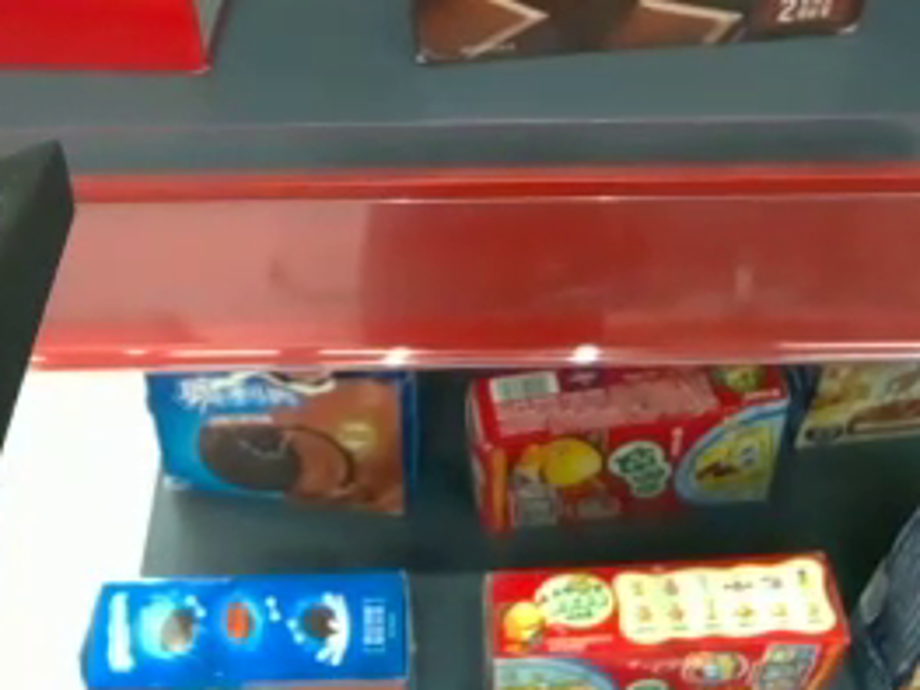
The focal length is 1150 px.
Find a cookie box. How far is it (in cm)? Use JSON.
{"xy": [232, 663], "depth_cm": 43.9}
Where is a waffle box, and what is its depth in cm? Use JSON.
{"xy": [708, 642], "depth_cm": 43.8}
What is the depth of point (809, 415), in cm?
53.9
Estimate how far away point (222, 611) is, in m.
0.448
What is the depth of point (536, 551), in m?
0.536
